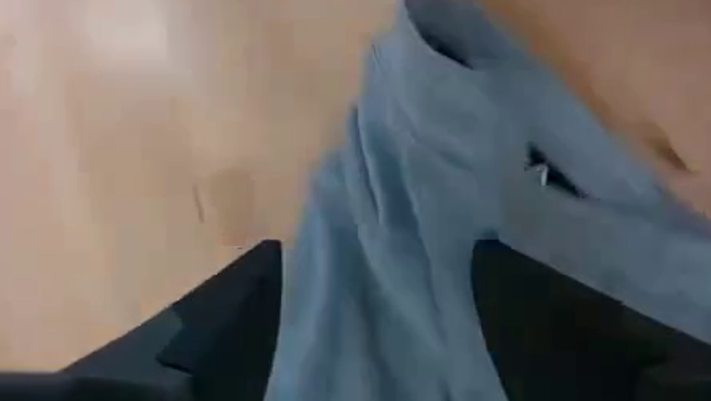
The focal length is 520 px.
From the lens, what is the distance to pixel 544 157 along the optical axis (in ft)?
0.528

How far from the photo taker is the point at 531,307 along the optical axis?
0.272ft

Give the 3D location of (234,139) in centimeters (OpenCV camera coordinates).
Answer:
(-4.3, -2.1, 18.1)

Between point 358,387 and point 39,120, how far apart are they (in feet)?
0.488

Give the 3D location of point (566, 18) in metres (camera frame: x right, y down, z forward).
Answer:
(0.077, -0.066, 0.187)

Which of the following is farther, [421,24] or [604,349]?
[421,24]

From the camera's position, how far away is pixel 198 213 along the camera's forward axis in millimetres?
175

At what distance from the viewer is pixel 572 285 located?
0.277 feet

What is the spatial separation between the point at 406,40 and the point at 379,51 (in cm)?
1.0

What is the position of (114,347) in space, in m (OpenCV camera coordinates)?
(-0.029, 0.018, 0.063)

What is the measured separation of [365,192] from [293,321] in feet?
0.148

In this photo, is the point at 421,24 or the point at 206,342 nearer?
the point at 206,342

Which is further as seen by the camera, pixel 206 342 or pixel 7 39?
pixel 7 39

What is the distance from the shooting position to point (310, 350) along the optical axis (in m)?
0.153

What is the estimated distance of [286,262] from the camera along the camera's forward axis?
166mm

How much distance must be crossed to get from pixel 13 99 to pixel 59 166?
36 millimetres

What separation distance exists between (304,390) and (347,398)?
13mm

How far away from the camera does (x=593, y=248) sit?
6.05 inches

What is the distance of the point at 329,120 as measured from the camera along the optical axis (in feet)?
0.592

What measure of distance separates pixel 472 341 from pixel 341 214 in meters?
0.054

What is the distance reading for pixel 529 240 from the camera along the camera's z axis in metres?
0.155
